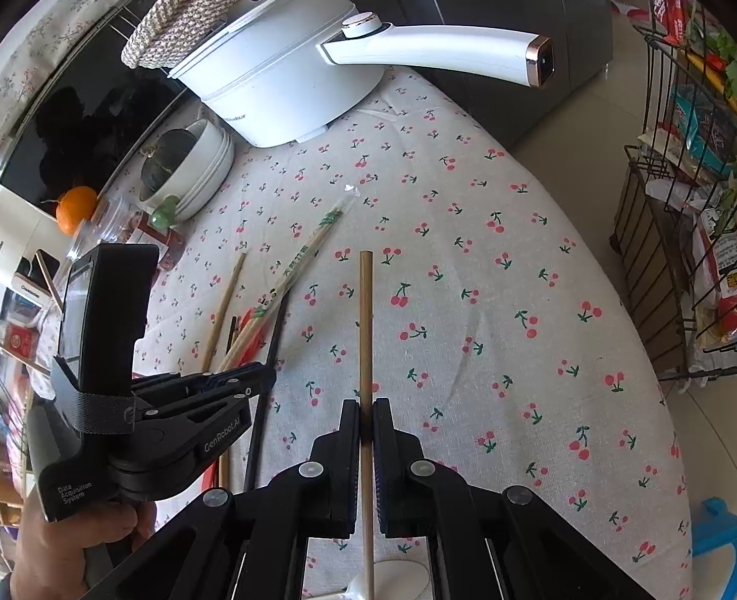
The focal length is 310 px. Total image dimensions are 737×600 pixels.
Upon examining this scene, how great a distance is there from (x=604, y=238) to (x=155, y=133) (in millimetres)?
863

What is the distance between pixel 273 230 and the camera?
0.298 meters

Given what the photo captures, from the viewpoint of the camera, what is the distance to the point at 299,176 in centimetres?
31.6

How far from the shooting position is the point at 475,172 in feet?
0.749

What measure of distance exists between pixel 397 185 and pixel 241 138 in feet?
1.062

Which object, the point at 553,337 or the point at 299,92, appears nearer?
the point at 553,337

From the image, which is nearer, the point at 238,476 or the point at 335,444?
the point at 335,444

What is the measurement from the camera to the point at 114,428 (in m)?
0.080

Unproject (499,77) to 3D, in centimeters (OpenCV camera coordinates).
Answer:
(8.8, -15.5, 15.9)

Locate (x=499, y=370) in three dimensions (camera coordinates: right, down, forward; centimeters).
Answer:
(7.6, 4.0, 16.6)

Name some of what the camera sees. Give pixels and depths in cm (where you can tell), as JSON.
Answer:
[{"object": "white pot", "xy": [275, 80], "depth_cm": 24.9}, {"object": "wire rack", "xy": [694, 227]}, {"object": "pale wooden chopstick", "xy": [366, 323]}, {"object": "white spoon", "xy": [396, 588], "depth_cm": 13.0}]

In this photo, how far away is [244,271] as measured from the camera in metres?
0.294

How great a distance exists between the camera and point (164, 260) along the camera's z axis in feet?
1.152

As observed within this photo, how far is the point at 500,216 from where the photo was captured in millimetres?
204

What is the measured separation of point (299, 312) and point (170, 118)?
53.4cm

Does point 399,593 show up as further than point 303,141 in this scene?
No

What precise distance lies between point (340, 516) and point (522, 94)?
682mm

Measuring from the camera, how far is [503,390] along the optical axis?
161 millimetres
